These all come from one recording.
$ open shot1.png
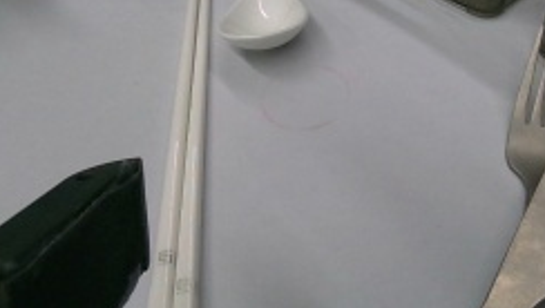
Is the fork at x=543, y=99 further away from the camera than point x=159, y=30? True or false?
false

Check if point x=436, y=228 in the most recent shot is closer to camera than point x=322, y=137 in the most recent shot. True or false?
true

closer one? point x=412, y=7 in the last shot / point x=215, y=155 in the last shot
point x=215, y=155 in the last shot

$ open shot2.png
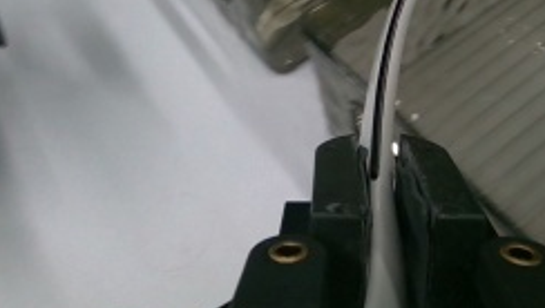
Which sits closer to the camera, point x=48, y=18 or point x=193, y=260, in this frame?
point x=193, y=260

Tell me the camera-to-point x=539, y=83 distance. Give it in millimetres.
232mm

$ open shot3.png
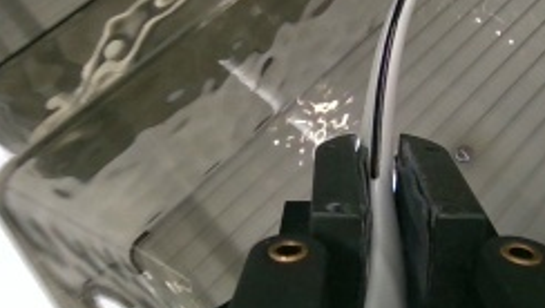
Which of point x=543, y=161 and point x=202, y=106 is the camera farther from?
point x=202, y=106

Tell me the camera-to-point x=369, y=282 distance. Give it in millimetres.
79mm

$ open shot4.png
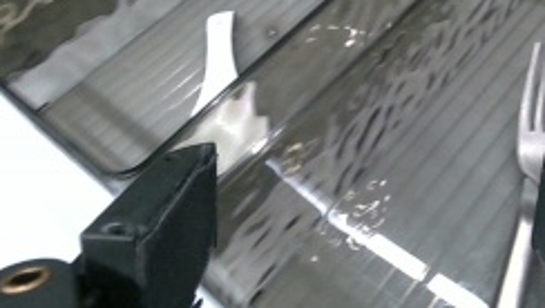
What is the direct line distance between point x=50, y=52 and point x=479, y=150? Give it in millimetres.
264mm

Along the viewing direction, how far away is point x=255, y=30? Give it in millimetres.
298mm

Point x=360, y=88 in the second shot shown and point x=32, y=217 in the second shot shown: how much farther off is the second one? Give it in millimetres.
100mm

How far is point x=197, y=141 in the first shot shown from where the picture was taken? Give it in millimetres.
207mm

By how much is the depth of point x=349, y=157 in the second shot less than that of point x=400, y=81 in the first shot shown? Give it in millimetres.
120mm

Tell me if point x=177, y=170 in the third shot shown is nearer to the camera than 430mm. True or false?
true

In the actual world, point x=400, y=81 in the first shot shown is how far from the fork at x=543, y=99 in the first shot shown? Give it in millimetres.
59mm

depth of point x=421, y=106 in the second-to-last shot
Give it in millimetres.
209mm

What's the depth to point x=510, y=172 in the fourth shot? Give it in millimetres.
211mm

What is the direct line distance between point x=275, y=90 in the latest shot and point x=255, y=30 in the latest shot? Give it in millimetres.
123mm

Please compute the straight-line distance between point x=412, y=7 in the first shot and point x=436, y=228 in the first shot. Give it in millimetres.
126mm

